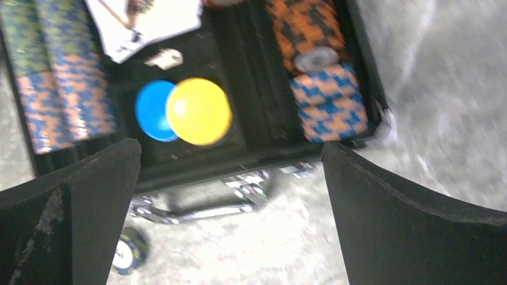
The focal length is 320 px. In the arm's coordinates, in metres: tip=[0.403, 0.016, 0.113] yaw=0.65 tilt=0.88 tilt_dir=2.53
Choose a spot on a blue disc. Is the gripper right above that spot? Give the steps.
Blue disc: at (154, 92)
Going straight down, the gripper lands at: (279, 125)
Gap right in the image: about -0.105 m
Gap up in the image: about 0.023 m
Image right, in the arm's axes = (cos(yaw), sin(yaw)) = (cos(0.65), sin(0.65)) = (0.796, 0.605)
Image up, in the arm's axes = (-sin(yaw), cos(yaw)) = (-0.605, 0.796)
Move = gap right * image right + gap up * image up = -0.105 * (0.796, 0.605) + 0.023 * (-0.605, 0.796) = (-0.097, -0.045) m
New position = tip + move = (0.403, 0.016) + (-0.097, -0.045) = (0.306, -0.029) m
Distance to move = sqrt((-0.097)^2 + (-0.045)^2) = 0.107 m
Lined up (within 0.02 m)? 0.107 >= 0.02, so no
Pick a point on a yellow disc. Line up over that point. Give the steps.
Yellow disc: at (197, 105)
Going straight down, the gripper lands at: (279, 125)
Gap right in the image: about -0.061 m
Gap up in the image: about 0.015 m
Image right, in the arm's axes = (cos(yaw), sin(yaw)) = (cos(0.65), sin(0.65)) = (0.796, 0.605)
Image up, in the arm's axes = (-sin(yaw), cos(yaw)) = (-0.605, 0.796)
Move = gap right * image right + gap up * image up = -0.061 * (0.796, 0.605) + 0.015 * (-0.605, 0.796) = (-0.058, -0.025) m
New position = tip + move = (0.403, 0.016) + (-0.058, -0.025) = (0.345, -0.009) m
Distance to move = sqrt((-0.058)^2 + (-0.025)^2) = 0.063 m
Lined up before the move (within 0.02 m)? 0.063 >= 0.02, so no
